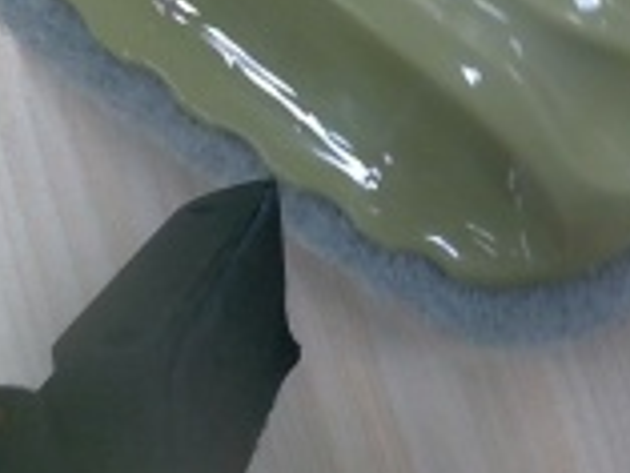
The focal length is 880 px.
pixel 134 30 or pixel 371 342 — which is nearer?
pixel 134 30

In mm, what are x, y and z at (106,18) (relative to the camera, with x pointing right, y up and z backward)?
(-31, 34, -139)

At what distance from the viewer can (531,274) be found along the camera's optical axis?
0.13 meters

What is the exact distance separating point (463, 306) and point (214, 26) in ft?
0.19

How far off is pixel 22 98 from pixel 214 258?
0.10 m

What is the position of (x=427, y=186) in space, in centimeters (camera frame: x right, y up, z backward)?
(1.7, 0.8, -12.9)

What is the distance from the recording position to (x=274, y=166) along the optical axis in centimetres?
13.9

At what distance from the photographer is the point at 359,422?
160 millimetres

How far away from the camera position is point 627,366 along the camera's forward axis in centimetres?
15.2

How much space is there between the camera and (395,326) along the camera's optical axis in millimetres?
159

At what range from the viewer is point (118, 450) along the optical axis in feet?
0.23

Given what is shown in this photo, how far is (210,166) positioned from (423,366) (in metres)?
0.05

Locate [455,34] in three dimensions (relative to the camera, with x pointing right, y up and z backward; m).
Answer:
(0.017, 0.024, -0.102)

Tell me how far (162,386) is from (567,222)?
0.07 meters

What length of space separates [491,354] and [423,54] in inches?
2.61

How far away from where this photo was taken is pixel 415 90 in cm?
11.5

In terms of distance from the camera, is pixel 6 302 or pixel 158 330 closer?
pixel 158 330

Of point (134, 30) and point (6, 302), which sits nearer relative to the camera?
point (134, 30)

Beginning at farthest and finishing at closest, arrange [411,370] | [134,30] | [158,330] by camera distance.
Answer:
[411,370] > [134,30] > [158,330]

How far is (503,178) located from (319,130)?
3.0cm

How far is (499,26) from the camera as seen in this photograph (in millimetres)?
103

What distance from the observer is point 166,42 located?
13.8cm

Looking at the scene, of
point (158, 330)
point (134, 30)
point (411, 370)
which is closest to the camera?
point (158, 330)
